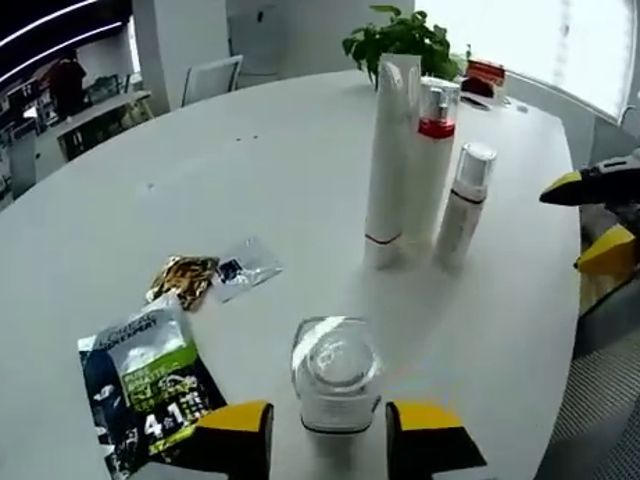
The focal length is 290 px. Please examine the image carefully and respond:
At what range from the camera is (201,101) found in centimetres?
94.8

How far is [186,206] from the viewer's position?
37.7 cm

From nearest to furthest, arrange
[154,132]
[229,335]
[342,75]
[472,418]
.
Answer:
[472,418]
[229,335]
[154,132]
[342,75]

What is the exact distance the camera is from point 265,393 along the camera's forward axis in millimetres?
185

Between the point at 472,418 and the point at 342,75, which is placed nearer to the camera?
the point at 472,418

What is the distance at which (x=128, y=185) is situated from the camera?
0.45 metres

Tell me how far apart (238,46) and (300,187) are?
3.67 m

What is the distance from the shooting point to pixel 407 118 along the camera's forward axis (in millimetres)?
192

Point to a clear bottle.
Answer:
(335,376)

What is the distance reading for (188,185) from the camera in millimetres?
424

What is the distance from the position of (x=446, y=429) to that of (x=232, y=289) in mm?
224

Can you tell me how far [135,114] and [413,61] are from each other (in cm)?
344.0

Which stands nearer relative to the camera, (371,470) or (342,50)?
(371,470)

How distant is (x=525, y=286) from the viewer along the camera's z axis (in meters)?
0.25

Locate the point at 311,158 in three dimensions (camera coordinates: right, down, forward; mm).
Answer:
(-14, -134, 471)

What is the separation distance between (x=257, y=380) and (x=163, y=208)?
0.973ft

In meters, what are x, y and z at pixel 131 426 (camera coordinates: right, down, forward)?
(-0.141, 0.133, 0.150)

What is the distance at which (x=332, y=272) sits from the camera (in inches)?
10.81
